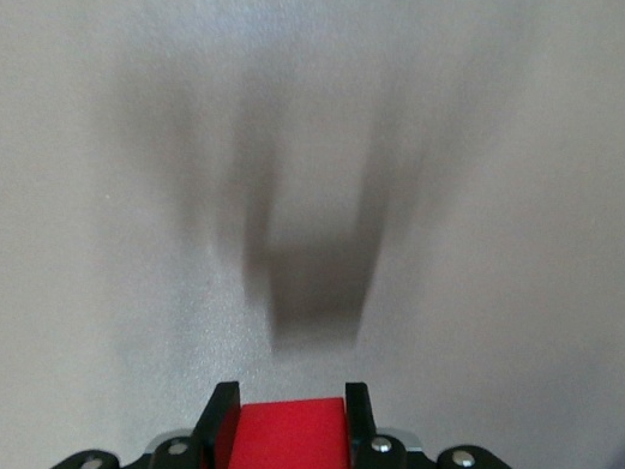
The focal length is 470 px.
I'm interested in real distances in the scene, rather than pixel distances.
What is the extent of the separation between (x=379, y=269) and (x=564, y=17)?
11.3 centimetres

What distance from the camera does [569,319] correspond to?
203 mm

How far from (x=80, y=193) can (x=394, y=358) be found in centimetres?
14.3

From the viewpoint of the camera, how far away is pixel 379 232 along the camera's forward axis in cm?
18.3

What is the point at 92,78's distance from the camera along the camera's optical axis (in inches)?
6.16

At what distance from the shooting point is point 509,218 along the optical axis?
0.605ft

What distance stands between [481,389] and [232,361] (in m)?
0.12

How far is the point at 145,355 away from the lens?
19.4cm

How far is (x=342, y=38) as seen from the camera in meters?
0.16

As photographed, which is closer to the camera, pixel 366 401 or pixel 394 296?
pixel 366 401

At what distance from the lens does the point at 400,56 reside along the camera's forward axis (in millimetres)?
161

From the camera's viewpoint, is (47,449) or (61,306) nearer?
(61,306)

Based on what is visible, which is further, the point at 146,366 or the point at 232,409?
the point at 146,366

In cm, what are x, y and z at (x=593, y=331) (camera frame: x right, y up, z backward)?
(12.8, -4.4, -20.6)

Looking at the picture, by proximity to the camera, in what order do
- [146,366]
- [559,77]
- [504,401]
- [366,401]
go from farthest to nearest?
1. [504,401]
2. [146,366]
3. [559,77]
4. [366,401]

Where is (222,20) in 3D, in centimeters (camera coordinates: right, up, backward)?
(-3.0, 7.0, -15.3)

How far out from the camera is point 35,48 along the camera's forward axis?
0.500ft

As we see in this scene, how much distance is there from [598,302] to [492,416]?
2.84 inches

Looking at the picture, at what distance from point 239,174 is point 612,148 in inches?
5.68

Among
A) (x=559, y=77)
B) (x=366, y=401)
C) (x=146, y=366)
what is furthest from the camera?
(x=146, y=366)

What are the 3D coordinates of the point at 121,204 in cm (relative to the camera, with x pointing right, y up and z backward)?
(-7.0, 1.1, -17.2)

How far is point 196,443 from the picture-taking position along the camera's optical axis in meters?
0.12

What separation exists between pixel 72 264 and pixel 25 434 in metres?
0.09
